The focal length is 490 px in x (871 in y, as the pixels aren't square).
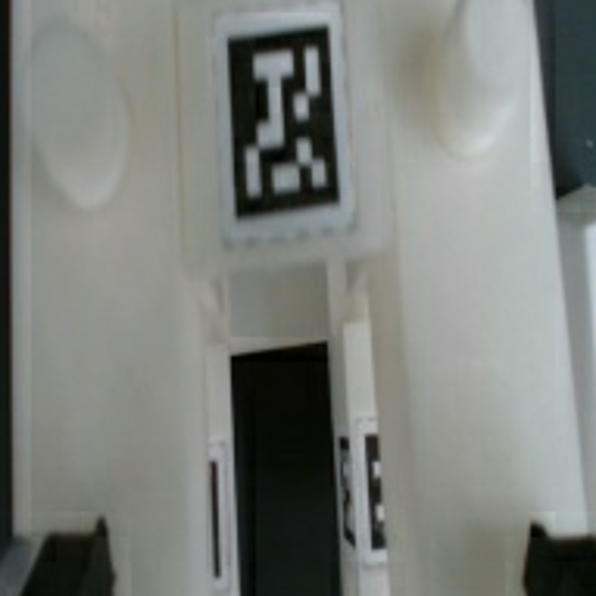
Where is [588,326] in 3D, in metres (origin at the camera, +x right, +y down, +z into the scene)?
(0.107, 0.006, 0.185)

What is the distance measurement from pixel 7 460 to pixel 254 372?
103mm

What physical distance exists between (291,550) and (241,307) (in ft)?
0.22

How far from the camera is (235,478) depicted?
0.687 feet

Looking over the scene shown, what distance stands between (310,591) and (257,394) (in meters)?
0.06

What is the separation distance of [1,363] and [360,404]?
0.14m

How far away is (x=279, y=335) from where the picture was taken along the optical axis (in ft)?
0.65

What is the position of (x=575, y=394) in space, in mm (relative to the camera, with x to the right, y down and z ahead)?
(111, 22, 200)

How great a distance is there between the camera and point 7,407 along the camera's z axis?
7.77 inches

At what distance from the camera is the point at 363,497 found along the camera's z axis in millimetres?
150

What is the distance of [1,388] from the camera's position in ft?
0.64

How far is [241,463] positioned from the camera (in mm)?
209

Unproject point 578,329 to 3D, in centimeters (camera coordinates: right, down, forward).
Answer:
(10.7, 0.7, 19.2)

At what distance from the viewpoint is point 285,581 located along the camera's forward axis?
0.715 ft

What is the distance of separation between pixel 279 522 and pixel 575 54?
6.39 inches

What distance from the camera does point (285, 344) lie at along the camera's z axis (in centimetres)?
20.0

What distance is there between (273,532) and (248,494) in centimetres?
1.5

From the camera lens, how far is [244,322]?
19.6cm
